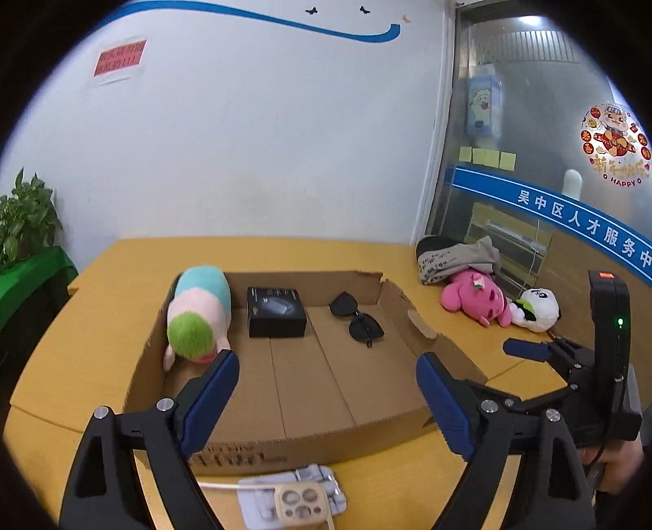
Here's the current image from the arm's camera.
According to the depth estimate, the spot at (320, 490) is 18.5 cm from the camera.
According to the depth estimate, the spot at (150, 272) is 55.3 cm from the camera.
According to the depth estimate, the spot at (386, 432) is 23.2 cm from the camera.
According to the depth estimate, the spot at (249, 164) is 78.6 cm from the camera.
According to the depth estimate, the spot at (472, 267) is 66.3 cm from the camera.
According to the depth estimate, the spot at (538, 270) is 65.3 cm from the camera.
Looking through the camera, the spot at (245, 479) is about 19.0 cm away.
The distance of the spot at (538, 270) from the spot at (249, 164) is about 109.7 cm.
